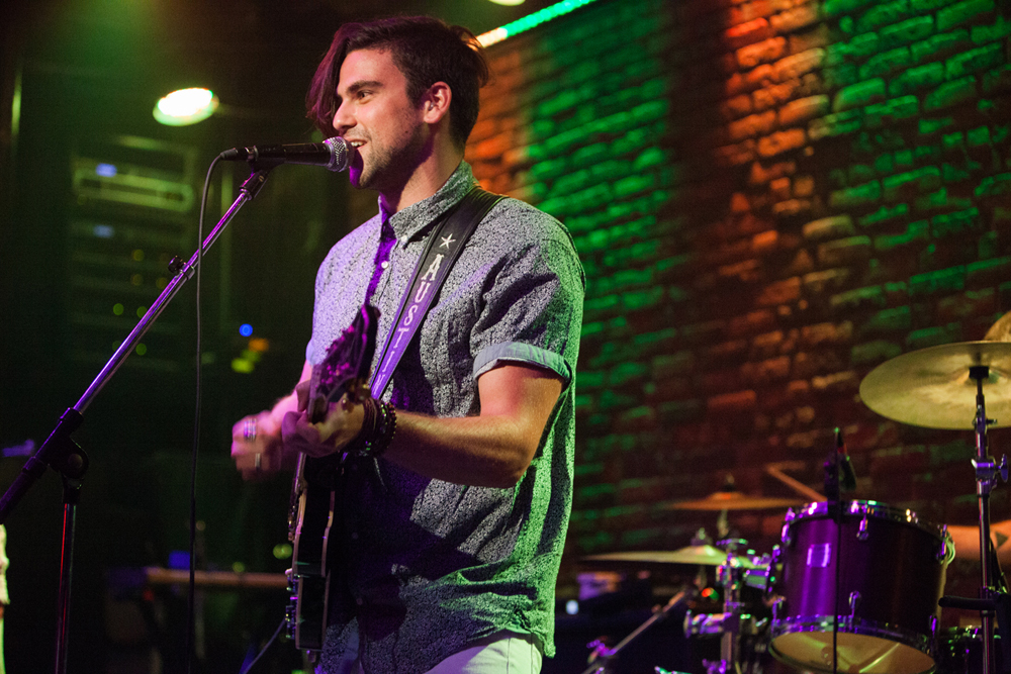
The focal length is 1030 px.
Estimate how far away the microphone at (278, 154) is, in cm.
208.2
